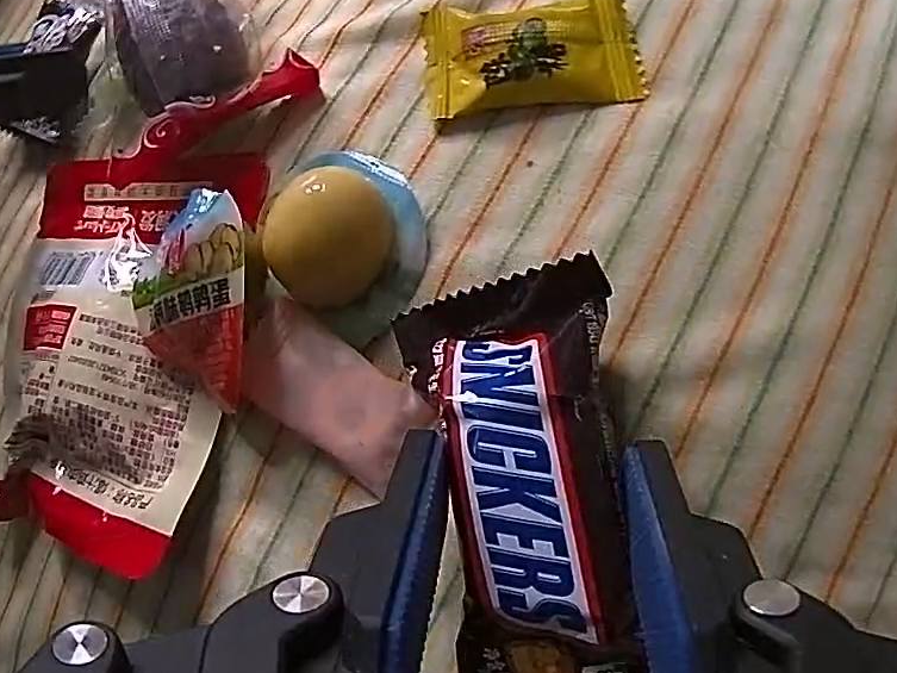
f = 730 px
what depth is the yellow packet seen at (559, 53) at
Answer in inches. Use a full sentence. Relative to the camera, the yellow packet seen at (559, 53) sits at a depth of 6.1 in.
